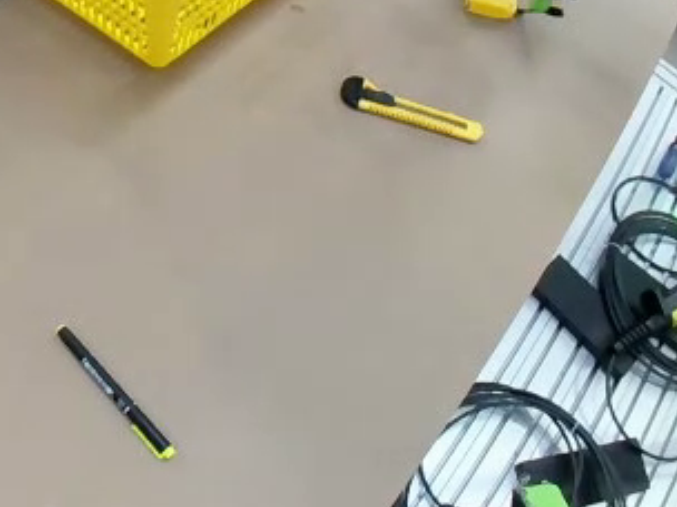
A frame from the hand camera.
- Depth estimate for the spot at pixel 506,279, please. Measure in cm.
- Roughly 72.3 cm.
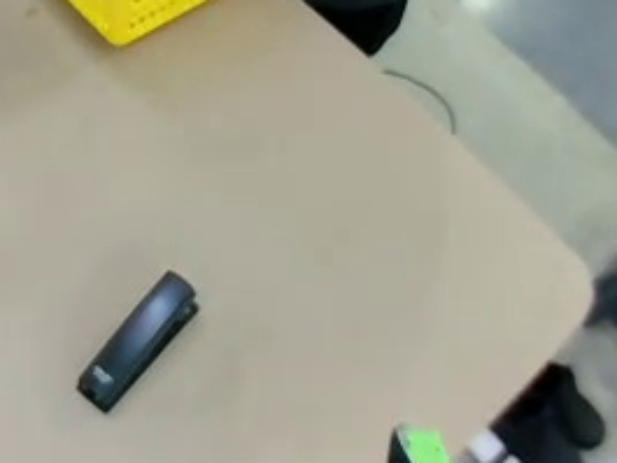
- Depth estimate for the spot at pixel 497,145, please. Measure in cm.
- Roughly 204.6 cm.
